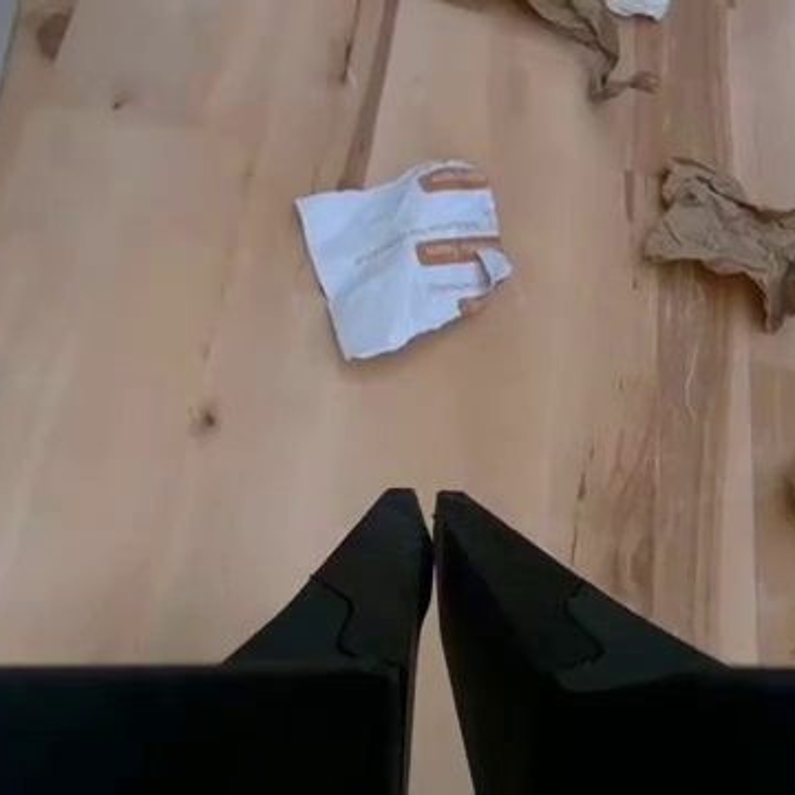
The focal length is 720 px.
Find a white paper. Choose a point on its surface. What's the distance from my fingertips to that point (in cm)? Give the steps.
Where the fingertips would meet: at (434, 530), depth ≈ 11.0 cm
White paper: at (409, 257), depth ≈ 27.0 cm
Ahead = object depth − fingertip depth = 27.0 − 11.0 = 16.0 cm
Right of the fingertips ≈ 0.6 cm
Down from the fingertips ≈ -7.5 cm
Distance = √(ahead² + right² + down²) = √(16.0² + 0.6² + (-7.5)²) = 17.7 cm
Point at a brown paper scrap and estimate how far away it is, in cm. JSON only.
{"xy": [747, 239], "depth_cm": 31.2}
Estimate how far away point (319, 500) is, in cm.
25.0
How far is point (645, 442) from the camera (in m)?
0.28
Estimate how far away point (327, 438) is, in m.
0.26
